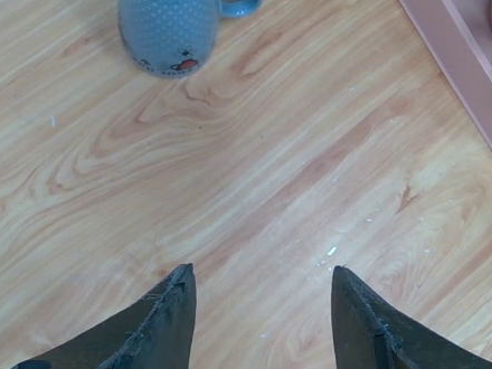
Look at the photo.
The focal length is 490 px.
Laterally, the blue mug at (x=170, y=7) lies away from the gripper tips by 0.054 m left.
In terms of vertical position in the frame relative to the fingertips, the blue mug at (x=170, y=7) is further up.
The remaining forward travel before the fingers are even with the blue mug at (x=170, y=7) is 0.186 m.
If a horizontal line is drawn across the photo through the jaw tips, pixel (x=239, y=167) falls above it.
